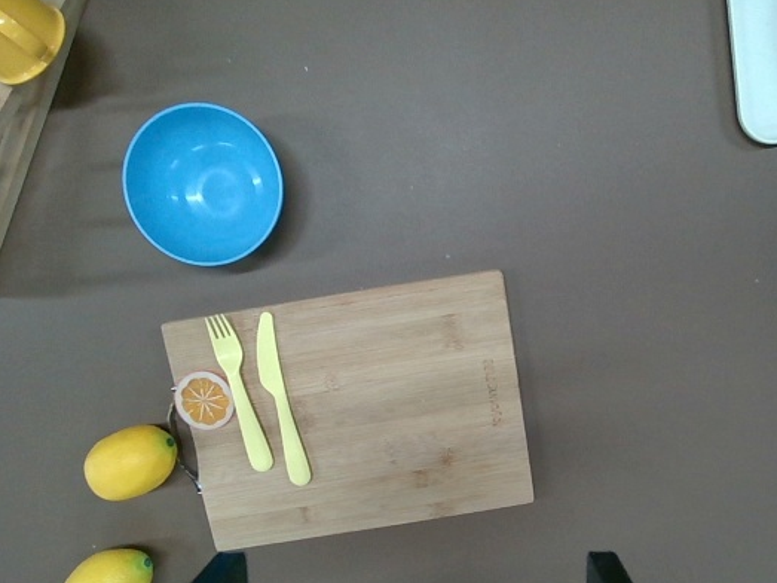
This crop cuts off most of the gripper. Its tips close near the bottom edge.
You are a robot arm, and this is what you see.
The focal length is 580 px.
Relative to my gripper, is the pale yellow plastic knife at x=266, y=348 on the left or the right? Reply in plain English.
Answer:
Relative to the end effector, the pale yellow plastic knife at x=266, y=348 falls on the left.
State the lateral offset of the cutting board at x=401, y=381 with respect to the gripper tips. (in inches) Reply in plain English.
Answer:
Measured sideways from the fingers, the position of the cutting board at x=401, y=381 is 1.6 in to the left.
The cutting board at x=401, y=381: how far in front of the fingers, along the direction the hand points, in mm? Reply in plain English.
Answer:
The forward offset of the cutting board at x=401, y=381 from the gripper's fingertips along the approach axis is 396 mm.
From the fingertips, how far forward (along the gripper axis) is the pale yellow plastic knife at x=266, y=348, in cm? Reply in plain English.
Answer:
Ignoring sideways offset, the pale yellow plastic knife at x=266, y=348 is ahead of the fingertips along the approach axis by 38.8 cm.
